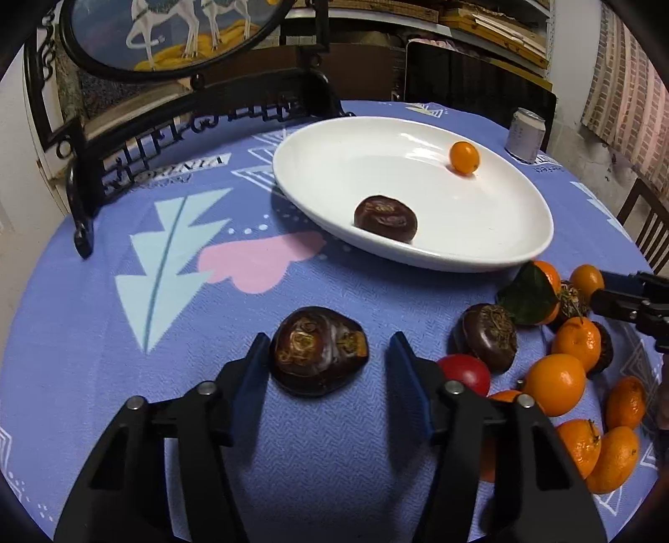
- gripper opening for the dark purple fruit near column 319, row 349: 43 millimeters
- est. distance the red fruit near column 463, row 368 to the white plate near column 488, row 219: 156 millimeters
- farther from lens, the white plate near column 488, row 219 or the dark purple fruit near column 319, row 349: The white plate
